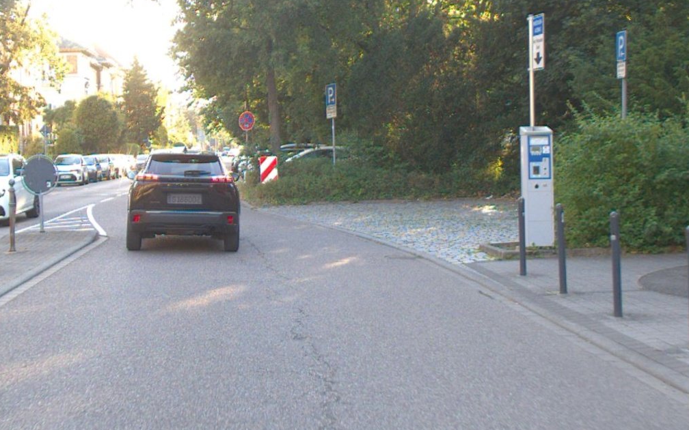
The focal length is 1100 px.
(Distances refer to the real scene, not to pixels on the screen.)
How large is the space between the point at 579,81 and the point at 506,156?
912 centimetres

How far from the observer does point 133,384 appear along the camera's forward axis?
7.22 metres

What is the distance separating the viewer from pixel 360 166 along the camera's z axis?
3274 centimetres

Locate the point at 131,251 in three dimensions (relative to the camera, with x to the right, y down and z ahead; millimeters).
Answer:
(-3235, 533, 16650)

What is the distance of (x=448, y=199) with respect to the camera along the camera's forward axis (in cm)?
3180

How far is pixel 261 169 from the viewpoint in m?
32.5

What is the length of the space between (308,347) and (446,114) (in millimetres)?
24103

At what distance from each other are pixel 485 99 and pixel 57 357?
82.5 ft

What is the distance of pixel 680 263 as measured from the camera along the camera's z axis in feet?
46.8

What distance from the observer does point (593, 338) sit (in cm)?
957

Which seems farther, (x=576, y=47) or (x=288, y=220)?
(x=576, y=47)

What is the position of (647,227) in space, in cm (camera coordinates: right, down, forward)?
(423, 16, 1581)

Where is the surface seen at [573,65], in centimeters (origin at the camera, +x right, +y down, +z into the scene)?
(519, -325, 2538)

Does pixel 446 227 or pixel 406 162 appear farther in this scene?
pixel 406 162

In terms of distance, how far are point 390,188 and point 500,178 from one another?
10.4 feet

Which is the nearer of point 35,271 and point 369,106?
point 35,271

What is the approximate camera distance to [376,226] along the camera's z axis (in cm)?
2313

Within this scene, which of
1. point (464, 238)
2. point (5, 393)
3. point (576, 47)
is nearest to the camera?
point (5, 393)

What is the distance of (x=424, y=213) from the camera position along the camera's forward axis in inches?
1036

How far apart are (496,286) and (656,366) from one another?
16.3ft

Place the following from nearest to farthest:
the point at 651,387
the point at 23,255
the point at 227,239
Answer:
1. the point at 651,387
2. the point at 23,255
3. the point at 227,239

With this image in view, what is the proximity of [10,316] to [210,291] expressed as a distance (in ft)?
8.61

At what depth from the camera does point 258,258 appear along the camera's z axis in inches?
638
